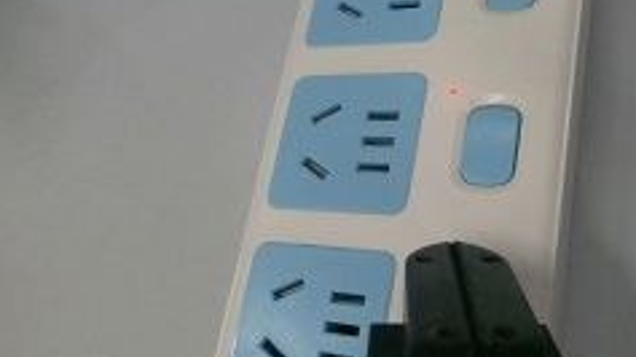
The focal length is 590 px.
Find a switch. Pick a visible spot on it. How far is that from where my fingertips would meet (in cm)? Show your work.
Where the fingertips would meet: at (437, 280), depth ~ 11.2 cm
Switch: at (489, 165), depth ~ 11.9 cm
Ahead = object depth - fingertip depth = 11.9 - 11.2 = 0.7 cm
Right of the fingertips ~ 1.1 cm
Down from the fingertips ~ -2.3 cm
Straight-line distance = sqrt(ahead**2 + right**2 + down**2) = sqrt(0.7**2 + 1.1**2 + (-2.3)**2) = 2.6 cm
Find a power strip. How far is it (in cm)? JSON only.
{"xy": [417, 159], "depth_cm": 12.5}
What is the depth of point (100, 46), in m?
0.216
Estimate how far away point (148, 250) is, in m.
0.180
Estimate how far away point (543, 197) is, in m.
0.114
